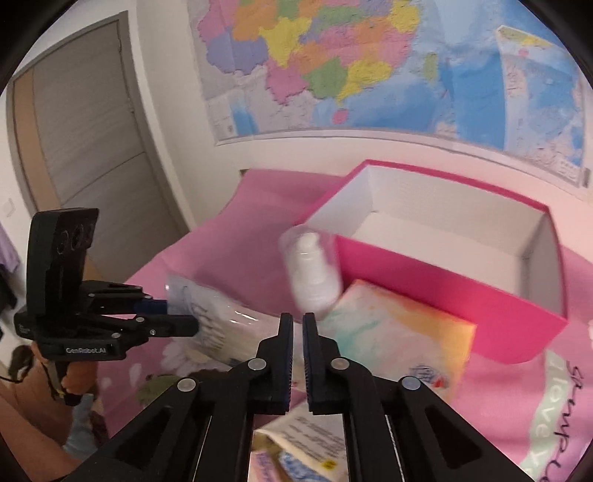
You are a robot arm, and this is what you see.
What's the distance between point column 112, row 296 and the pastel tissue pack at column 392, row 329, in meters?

Approx. 0.248 m

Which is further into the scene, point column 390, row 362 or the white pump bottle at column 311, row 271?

The white pump bottle at column 311, row 271

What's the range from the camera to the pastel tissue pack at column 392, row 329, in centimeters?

Approx. 15.9 cm

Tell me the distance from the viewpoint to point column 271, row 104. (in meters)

Approx. 0.414 m

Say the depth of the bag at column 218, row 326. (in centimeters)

Approx. 16.7 cm

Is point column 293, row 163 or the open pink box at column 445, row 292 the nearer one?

The open pink box at column 445, row 292

